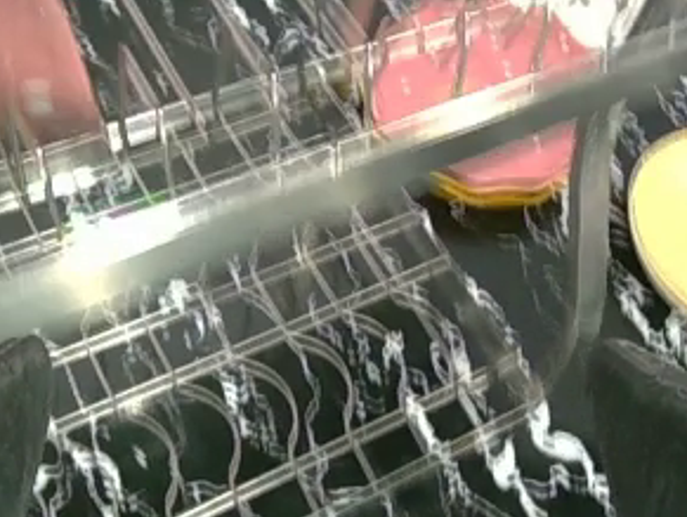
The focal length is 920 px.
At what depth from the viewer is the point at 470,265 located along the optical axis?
68.6cm

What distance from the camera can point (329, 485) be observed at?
1.908ft

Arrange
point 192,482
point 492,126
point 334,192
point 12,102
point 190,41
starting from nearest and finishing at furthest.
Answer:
1. point 12,102
2. point 334,192
3. point 492,126
4. point 192,482
5. point 190,41

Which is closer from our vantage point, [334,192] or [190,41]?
[334,192]

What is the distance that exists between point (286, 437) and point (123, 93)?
303 millimetres

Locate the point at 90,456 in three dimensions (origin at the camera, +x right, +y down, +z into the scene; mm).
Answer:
(-156, 122, 568)

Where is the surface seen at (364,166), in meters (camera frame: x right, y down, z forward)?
(0.006, -0.025, 0.253)

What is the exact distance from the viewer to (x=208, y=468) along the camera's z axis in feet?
1.889

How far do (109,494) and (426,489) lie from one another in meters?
0.197

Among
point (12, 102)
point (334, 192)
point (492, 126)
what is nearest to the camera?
point (12, 102)

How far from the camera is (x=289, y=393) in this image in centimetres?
61.0

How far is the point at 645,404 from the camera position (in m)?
0.125

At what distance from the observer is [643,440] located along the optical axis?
0.412ft

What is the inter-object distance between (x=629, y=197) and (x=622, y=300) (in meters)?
0.082

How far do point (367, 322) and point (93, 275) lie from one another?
1.415 ft

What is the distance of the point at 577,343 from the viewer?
50.5 centimetres

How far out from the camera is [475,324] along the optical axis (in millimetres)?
659

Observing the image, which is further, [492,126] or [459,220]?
[459,220]

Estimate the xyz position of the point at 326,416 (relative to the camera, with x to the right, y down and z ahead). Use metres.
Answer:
(-0.011, 0.103, 0.606)

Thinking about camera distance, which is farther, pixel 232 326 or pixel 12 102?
pixel 232 326

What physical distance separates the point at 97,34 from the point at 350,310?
32.0 centimetres

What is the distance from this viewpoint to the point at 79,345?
23.85 inches

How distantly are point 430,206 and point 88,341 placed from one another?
273mm
